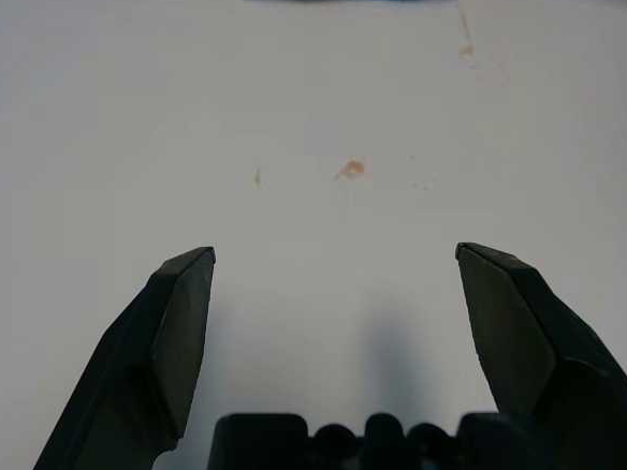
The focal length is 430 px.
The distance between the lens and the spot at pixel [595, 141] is 24.6 centimeters.
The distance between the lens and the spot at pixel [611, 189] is 22.4 centimeters.
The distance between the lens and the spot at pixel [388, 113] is 25.3 centimeters.
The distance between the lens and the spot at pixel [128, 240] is 19.2 centimeters.
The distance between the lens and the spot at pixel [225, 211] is 20.5 centimeters.
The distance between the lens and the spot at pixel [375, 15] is 31.6 centimeters.
